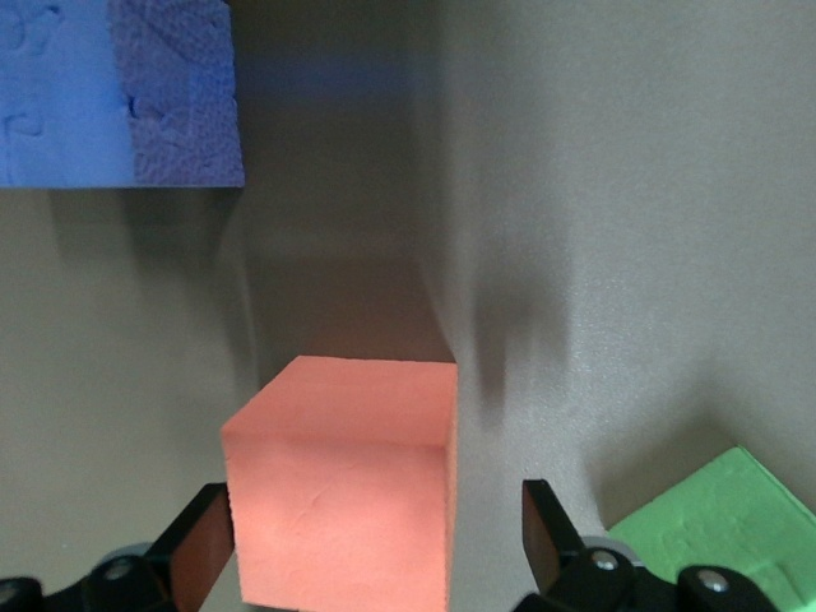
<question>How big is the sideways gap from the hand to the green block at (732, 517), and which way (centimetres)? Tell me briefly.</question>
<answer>Measured left/right from the fingertips, the green block at (732, 517) sits 11.3 centimetres to the right.</answer>
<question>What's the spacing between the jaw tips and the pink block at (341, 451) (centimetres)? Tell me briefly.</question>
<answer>The separation between the fingertips and the pink block at (341, 451) measures 4.4 centimetres.</answer>
